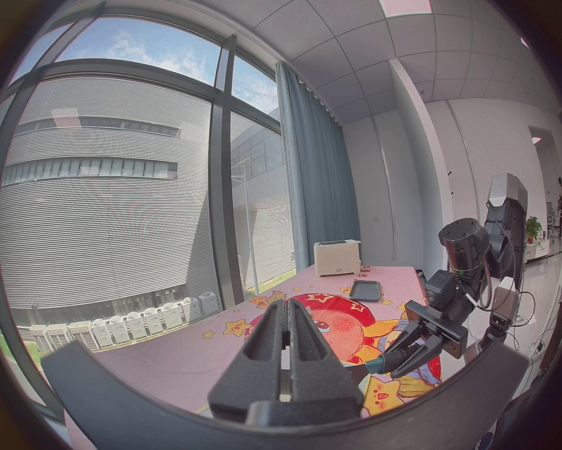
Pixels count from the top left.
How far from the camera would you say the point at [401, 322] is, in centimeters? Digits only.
28

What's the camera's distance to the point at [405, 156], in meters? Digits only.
1.98

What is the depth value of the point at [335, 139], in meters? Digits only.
2.16

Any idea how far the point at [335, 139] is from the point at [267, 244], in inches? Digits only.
80

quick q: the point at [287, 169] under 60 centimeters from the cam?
No

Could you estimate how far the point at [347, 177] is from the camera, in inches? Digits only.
92

